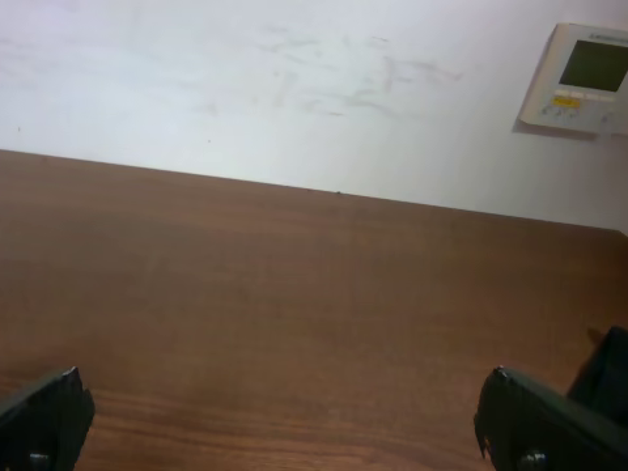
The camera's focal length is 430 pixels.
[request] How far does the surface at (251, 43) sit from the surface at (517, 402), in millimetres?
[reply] about 536 mm
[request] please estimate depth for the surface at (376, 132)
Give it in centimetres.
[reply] about 59.7 cm
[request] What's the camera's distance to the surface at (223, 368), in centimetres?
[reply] about 30.8 cm
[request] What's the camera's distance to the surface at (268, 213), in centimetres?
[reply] about 53.7 cm
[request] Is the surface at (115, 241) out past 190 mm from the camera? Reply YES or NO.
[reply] YES
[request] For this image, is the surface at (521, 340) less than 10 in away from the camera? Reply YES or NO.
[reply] NO
